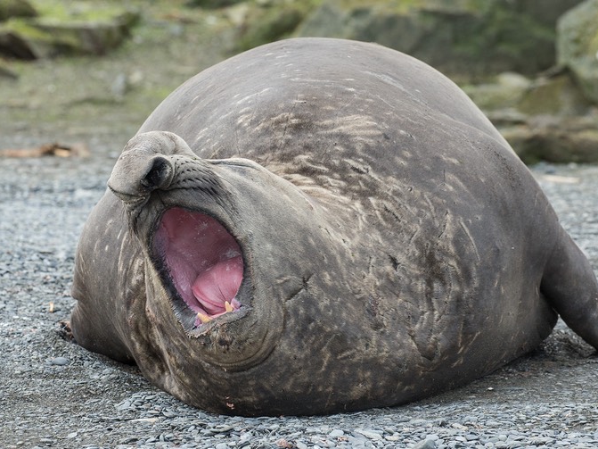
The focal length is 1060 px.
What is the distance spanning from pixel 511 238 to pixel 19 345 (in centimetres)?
213

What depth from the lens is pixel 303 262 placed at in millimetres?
3297

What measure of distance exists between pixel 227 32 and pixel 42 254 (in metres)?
11.8

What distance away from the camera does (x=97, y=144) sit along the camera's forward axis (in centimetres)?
1159

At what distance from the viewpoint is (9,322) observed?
4.83 m

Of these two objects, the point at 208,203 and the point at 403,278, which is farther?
the point at 403,278

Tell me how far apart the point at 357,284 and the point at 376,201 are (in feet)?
1.24

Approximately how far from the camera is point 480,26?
47.8 ft

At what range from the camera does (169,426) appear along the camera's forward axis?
352cm

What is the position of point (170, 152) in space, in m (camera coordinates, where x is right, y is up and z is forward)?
(-0.38, 0.22, 3.17)

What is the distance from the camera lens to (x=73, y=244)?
6546 millimetres

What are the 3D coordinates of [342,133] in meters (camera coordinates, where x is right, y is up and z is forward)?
(0.16, 0.33, 3.92)

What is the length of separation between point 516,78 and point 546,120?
3451 millimetres

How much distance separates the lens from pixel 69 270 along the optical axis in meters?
5.90

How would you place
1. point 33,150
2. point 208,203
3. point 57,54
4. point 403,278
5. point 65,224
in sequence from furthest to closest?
point 57,54 > point 33,150 > point 65,224 > point 403,278 > point 208,203

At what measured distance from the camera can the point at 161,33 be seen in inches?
689

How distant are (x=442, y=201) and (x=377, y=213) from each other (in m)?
0.26

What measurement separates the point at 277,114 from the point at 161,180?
1172mm

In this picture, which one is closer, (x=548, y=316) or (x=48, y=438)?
(x=48, y=438)

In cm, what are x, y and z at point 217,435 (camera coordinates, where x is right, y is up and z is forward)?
(-26, -67, 337)

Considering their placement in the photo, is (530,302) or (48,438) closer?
(48,438)

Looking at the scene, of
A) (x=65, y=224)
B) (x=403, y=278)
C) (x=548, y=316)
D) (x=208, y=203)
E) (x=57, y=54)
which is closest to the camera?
(x=208, y=203)

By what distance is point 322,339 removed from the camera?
334 cm
